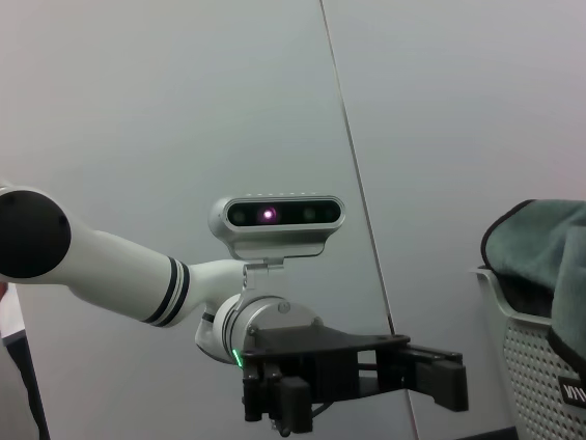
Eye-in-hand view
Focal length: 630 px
1. Straight-line distance, the surface at (49, 293) to the box at pixel (553, 380)? Answer in a sentence.
My estimate is 50.0cm.
2. Straight-line distance, the surface at (528, 284) to the surface at (498, 168)? Answer in a sentence.
My estimate is 21.9cm.
3. Straight-line distance, the surface at (446, 34) to the surface at (170, 350)? Answer in a sentence.
My estimate is 46.3cm.
4. Straight-line distance, the surface at (214, 388) to the surface at (433, 327)? Answer in a sentence.
My estimate is 24.7cm.
5. depth of the box at pixel (553, 380)
Tell me briefly.
Roughly 49.8cm from the viewpoint.
6. As seen in the photo, which lies farther from the camera: the surface at (528, 284) or the surface at (446, 34)? Answer in a sentence.
It's the surface at (446, 34).
7. Depth estimate for the surface at (49, 293), please. Tell me briefly.
Roughly 67.7cm from the viewpoint.
8. What's the depth of the surface at (214, 388) in this frame? Tell me briefly.
Roughly 67.6cm.
